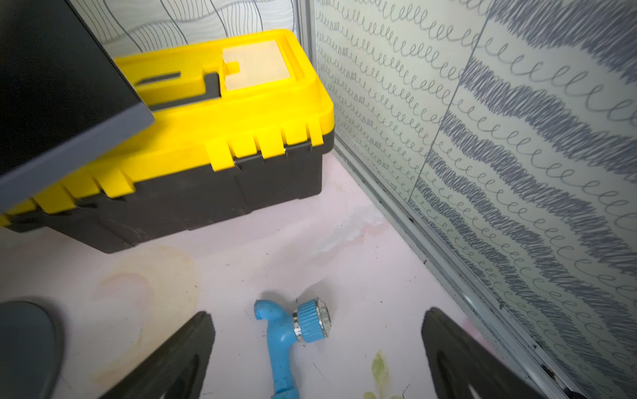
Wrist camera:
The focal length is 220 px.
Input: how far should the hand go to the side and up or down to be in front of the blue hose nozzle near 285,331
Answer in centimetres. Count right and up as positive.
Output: [-3.2, -13.5]
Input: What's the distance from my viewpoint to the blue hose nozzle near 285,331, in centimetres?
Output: 23.4
